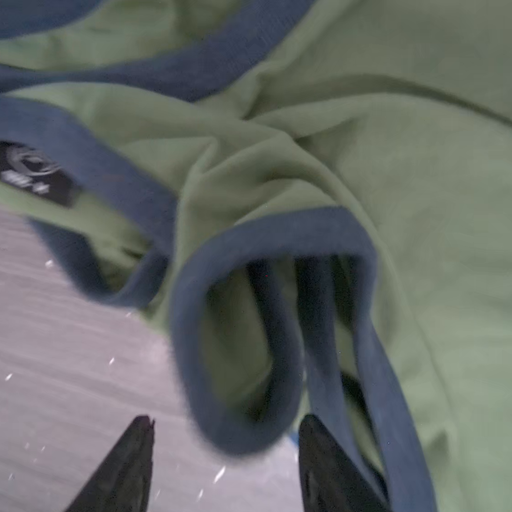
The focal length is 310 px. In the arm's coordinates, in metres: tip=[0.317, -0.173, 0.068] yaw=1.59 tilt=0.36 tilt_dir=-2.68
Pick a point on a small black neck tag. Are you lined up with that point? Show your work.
Small black neck tag: pixel (32, 172)
Going straight down, the gripper lands at: (232, 361)
Offset right in the image: about -0.077 m
Offset up in the image: about 0.081 m
Image right, in the arm's axes = (cos(yaw), sin(yaw)) = (cos(1.59), sin(1.59)) = (-0.019, 1.000)
Image up, in the arm's axes = (-sin(yaw), cos(yaw)) = (-1.000, -0.019)
Move = offset right * image right + offset up * image up = -0.077 * (-0.019, 1.000) + 0.081 * (-1.000, -0.019) = (-0.080, -0.079) m
Goal = tip + move = (0.317, -0.173) + (-0.080, -0.079) = (0.237, -0.252) m
Length of the move = sqrt((-0.080)^2 + (-0.079)^2) = 0.112 m
Lined up (within 0.02 m)? 0.112 >= 0.02, so no
